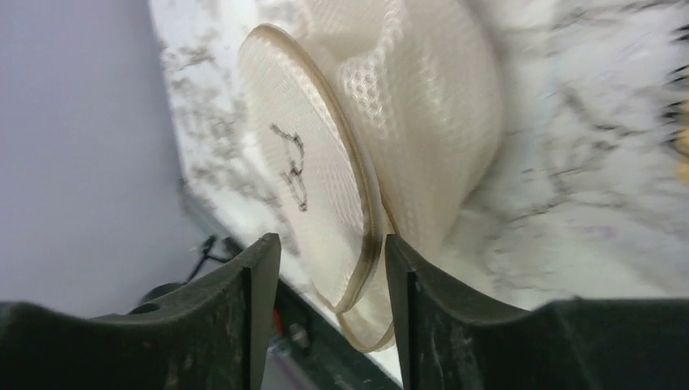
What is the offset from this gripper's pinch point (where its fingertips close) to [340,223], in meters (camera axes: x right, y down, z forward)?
(0.004, -0.007, 0.011)

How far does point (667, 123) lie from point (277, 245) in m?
0.143

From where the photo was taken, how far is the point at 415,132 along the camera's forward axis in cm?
14.3

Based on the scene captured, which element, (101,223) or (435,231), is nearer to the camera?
(435,231)

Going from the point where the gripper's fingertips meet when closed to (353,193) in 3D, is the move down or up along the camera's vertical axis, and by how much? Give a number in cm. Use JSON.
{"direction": "up", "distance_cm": 2.0}

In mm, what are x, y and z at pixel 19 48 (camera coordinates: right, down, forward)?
(-401, -182, 427)

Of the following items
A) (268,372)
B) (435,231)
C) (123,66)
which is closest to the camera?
(435,231)

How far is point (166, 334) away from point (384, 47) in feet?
0.391

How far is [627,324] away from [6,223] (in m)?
0.671

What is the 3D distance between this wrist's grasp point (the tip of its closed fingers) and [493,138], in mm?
85

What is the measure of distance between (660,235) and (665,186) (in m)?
0.019

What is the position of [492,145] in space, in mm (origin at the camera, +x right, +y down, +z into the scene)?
(65, -24, 157)

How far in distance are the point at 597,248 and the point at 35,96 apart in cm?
61.5

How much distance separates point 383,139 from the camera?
138 millimetres

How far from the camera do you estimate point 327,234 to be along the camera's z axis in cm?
17.6

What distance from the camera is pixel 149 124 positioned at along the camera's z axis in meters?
0.552

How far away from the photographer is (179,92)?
0.474 metres

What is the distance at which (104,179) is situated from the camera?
1.773 ft

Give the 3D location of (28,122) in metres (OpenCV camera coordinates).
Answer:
(-0.419, -0.099, 0.457)

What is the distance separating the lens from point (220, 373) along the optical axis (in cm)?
7.6

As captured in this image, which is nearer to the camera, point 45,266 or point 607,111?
point 607,111

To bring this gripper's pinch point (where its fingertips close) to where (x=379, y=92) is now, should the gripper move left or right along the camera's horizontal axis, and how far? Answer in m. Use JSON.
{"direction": "right", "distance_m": 0.019}

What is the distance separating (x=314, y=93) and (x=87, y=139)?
0.516 m

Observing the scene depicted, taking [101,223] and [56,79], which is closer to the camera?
[56,79]

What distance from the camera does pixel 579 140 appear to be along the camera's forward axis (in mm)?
139

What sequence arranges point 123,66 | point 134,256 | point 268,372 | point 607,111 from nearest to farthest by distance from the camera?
point 607,111 → point 123,66 → point 268,372 → point 134,256

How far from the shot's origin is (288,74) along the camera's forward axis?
0.153 meters
